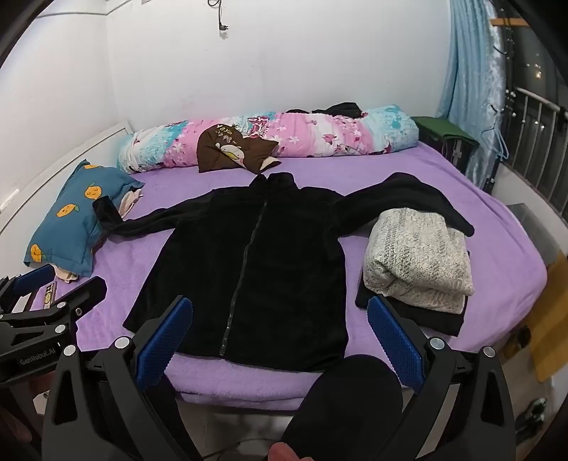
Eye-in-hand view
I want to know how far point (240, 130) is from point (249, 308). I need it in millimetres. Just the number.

1065

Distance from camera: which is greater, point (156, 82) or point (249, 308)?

point (156, 82)

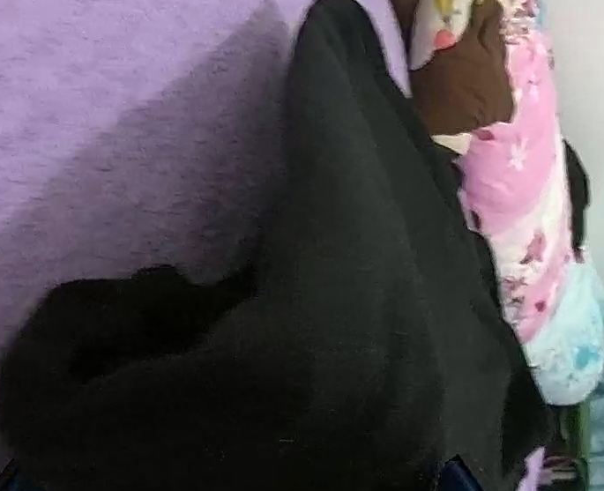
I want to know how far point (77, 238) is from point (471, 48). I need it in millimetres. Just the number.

539

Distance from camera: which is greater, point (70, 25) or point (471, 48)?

point (471, 48)

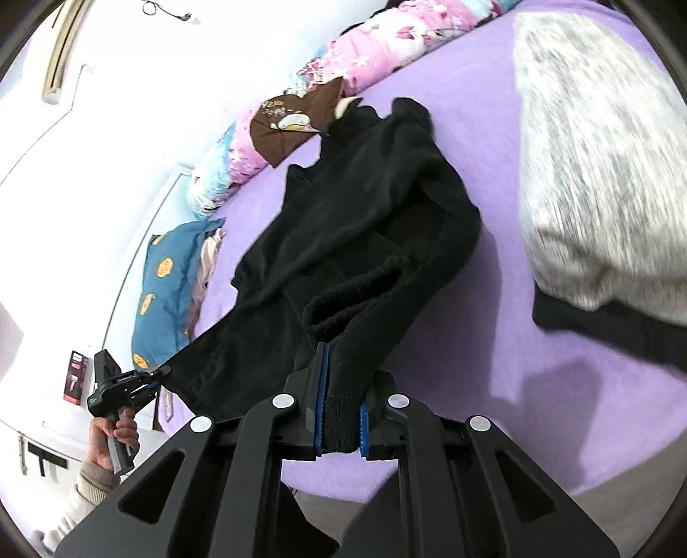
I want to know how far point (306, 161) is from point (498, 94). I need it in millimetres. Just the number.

579

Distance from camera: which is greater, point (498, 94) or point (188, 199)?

point (188, 199)

